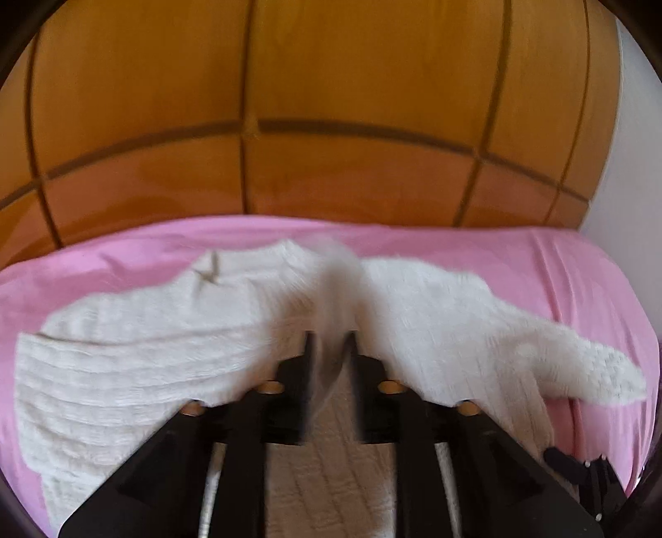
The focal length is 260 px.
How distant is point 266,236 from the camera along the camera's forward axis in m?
0.32

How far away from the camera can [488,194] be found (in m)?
0.46

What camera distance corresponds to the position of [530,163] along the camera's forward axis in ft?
1.39

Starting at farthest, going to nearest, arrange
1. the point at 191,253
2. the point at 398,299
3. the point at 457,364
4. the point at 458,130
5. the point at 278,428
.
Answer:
the point at 458,130, the point at 191,253, the point at 398,299, the point at 457,364, the point at 278,428

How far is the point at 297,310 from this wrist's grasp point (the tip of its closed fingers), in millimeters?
71

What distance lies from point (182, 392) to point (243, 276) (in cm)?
11.8

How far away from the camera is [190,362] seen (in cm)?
14.1

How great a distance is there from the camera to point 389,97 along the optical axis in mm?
288

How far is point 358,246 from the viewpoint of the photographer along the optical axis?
12.66 inches

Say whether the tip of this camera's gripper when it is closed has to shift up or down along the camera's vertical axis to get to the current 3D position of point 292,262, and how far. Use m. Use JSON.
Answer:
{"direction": "up", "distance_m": 0.047}

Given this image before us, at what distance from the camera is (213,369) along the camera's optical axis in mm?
142

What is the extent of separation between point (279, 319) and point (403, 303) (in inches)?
4.28

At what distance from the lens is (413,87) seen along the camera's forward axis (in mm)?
283

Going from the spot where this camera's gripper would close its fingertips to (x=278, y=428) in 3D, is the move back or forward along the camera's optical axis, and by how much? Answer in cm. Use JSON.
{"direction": "back", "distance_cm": 6.3}

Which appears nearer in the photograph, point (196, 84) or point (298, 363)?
point (298, 363)

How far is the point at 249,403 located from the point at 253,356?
0.09 metres

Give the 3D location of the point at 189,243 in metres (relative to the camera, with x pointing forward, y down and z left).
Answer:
(0.285, -0.040, 0.180)

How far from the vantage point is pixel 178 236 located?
290 mm

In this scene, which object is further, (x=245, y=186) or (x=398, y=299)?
(x=245, y=186)

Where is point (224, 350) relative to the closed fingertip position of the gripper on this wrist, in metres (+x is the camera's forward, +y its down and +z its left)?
(0.022, 0.015, 0.071)

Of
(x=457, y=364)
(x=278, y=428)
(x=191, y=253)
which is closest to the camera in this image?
(x=278, y=428)

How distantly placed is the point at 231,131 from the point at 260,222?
133mm

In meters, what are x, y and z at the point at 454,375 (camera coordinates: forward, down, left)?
(0.171, 0.078, -0.096)

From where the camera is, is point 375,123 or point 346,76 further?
point 375,123

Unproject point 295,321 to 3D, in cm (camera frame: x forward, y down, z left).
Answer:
(18.7, 3.4, 2.7)

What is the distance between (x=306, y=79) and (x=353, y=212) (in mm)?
222

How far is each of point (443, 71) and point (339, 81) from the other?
0.17 meters
